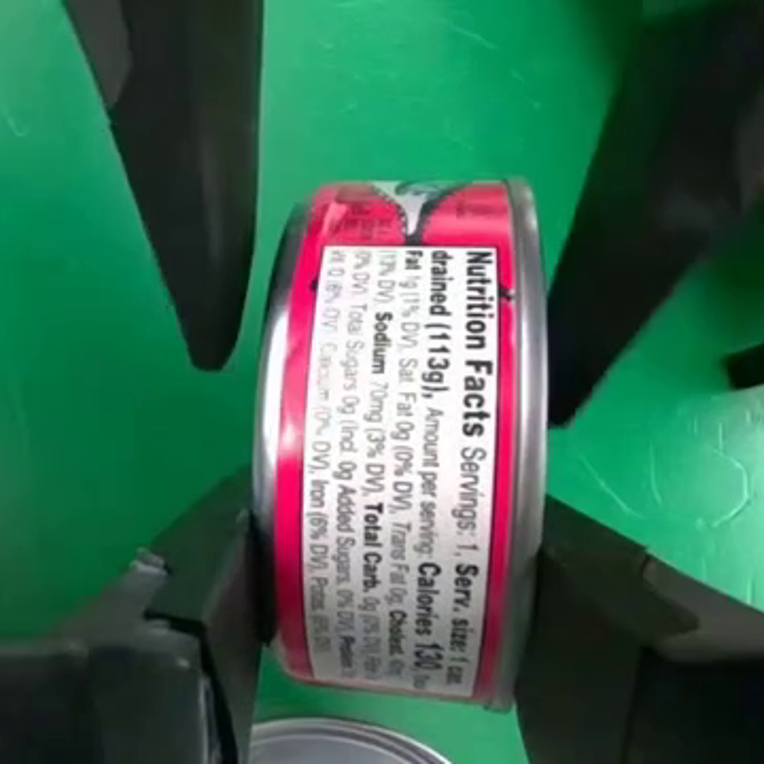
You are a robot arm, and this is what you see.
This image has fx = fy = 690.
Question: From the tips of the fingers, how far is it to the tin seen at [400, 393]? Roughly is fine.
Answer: About 1 inch

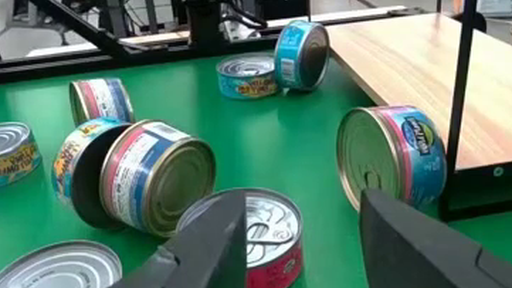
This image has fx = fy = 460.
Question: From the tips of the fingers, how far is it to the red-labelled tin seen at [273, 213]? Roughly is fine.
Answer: About 9 inches

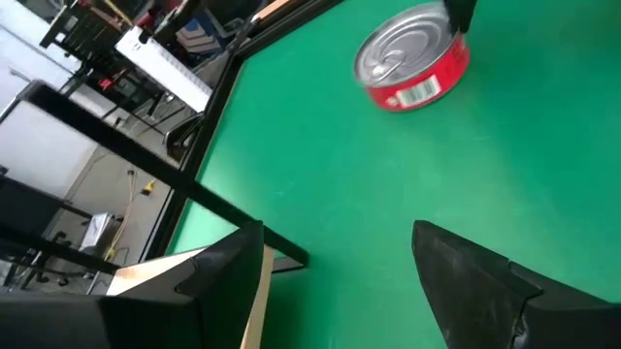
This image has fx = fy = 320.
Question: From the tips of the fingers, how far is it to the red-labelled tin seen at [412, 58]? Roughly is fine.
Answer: About 7 inches

